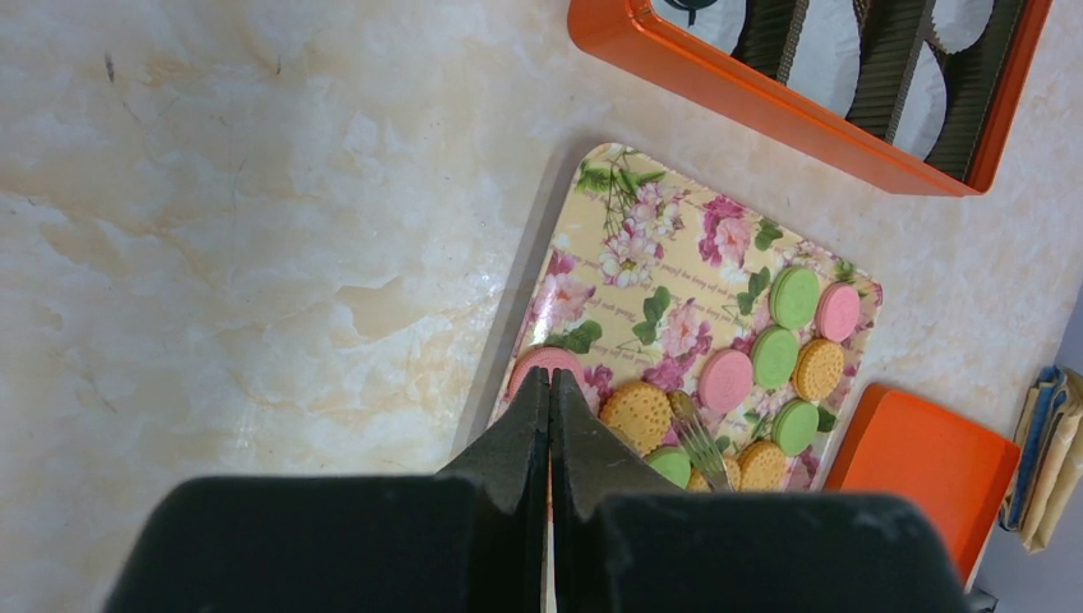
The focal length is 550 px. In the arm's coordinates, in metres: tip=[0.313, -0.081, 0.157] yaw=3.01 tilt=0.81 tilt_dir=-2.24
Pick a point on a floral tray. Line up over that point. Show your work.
Floral tray: at (639, 243)
Where the gripper would land: (413, 296)
Offset right in the picture ≈ 0.131 m
Offset up in the picture ≈ 0.021 m
Picture right, in the arm's axes = (cos(yaw), sin(yaw)) = (cos(3.01), sin(3.01)) = (-0.991, 0.131)
Picture up, in the arm's axes = (-sin(yaw), cos(yaw)) = (-0.131, -0.991)
Move = offset right × picture right + offset up × picture up = 0.131 × (-0.991, 0.131) + 0.021 × (-0.131, -0.991) = (-0.133, -0.004) m
Target = tip + move = (0.313, -0.081) + (-0.133, -0.004) = (0.180, -0.085) m
Distance to move = √((-0.133)² + (-0.004)²) = 0.133 m
Lined up before the move (within 0.02 m)? 0.133 ≥ 0.02, so no
